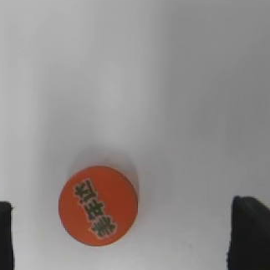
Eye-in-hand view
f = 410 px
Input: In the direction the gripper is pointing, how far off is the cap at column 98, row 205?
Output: 0.024 m or so.
